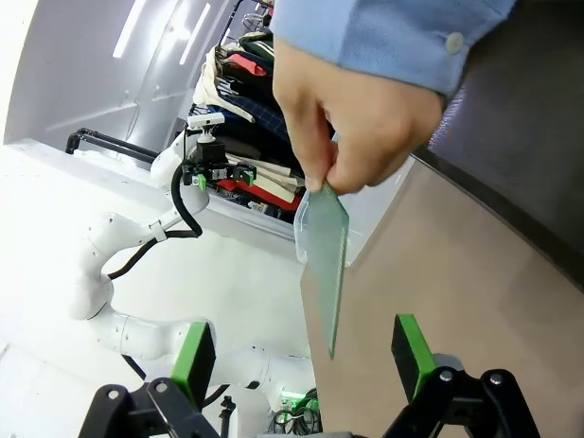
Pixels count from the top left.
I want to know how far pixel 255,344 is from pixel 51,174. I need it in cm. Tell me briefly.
Straight-line distance, pixel 255,344 to pixel 51,174: 165.5 centimeters.
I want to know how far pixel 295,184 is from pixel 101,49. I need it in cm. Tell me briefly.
Straight-line distance, pixel 295,184 to pixel 101,49: 208.5 centimeters.
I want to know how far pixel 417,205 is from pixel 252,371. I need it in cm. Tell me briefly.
Straight-line distance, pixel 417,205 to pixel 252,371: 61.0 centimeters.
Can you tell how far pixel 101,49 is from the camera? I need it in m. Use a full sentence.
The distance between the lens and pixel 101,49 is 2.313 meters.
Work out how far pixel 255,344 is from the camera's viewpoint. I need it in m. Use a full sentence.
Pixel 255,344 has a depth from the camera of 2.104 meters.
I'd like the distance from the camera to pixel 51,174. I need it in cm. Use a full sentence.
Pixel 51,174 has a depth from the camera of 163.1 centimeters.
